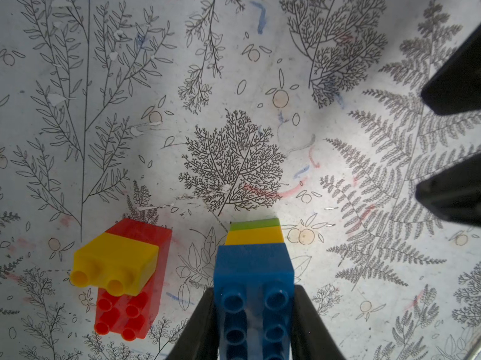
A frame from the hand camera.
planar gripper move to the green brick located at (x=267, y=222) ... 0.4 in right; 0.3 in up
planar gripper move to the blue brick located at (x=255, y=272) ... 0.0 in right; 0.9 in up
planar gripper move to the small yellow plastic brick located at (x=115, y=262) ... 2.5 in left; 0.5 in up
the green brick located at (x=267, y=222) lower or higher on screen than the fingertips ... higher
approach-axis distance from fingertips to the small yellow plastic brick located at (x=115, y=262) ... 0.3 in
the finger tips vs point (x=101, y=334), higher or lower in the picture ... higher
